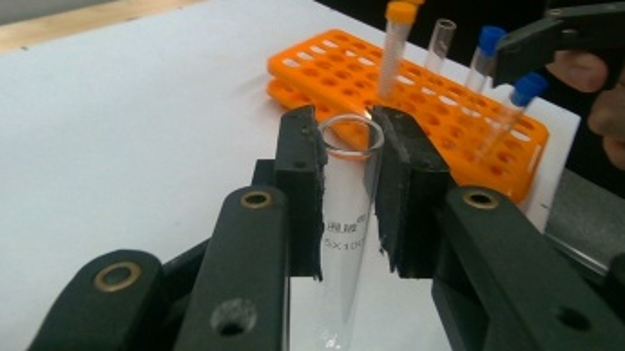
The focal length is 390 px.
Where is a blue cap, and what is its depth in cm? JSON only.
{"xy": [531, 87], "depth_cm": 24.5}
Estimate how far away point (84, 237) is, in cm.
25.1
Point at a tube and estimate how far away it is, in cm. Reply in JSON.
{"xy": [343, 216], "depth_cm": 9.3}
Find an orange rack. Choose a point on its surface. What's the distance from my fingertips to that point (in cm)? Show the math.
Where the fingertips would meet: at (339, 140), depth ≈ 11.2 cm
Orange rack: at (325, 71), depth ≈ 36.8 cm
Forward = object depth − fingertip depth = 36.8 − 11.2 = 25.6 cm
Right of the fingertips ≈ 1.0 cm
Down from the fingertips ≈ -6.0 cm
Distance = √(forward² + right² + down²) = √(25.6² + 1.0² + (-6.0)²) = 26.3 cm
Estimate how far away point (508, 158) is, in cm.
31.4
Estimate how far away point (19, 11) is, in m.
1.750
